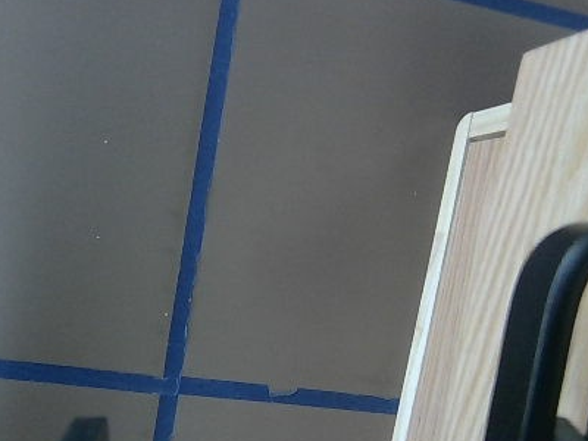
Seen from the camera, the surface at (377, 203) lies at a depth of 38.1 cm.
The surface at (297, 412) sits 37.3 cm from the camera.
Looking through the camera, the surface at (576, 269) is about 13.2 cm away.
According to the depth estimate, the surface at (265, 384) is 36.9 cm from the camera.
